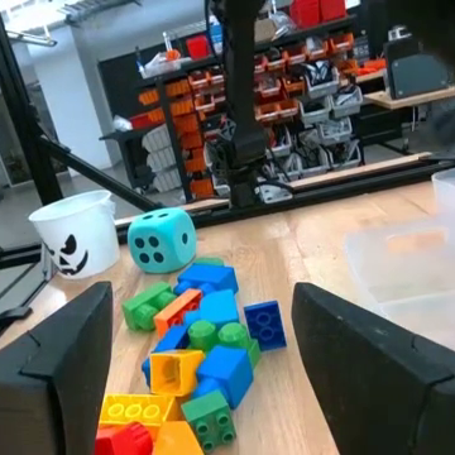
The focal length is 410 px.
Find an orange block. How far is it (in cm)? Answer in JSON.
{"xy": [186, 302], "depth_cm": 45.4}
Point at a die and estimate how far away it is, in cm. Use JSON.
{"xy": [161, 238], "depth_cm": 59.9}
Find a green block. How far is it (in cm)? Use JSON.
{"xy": [206, 411], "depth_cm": 29.8}
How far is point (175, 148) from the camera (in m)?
2.828
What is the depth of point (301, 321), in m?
0.100
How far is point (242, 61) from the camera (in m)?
0.633
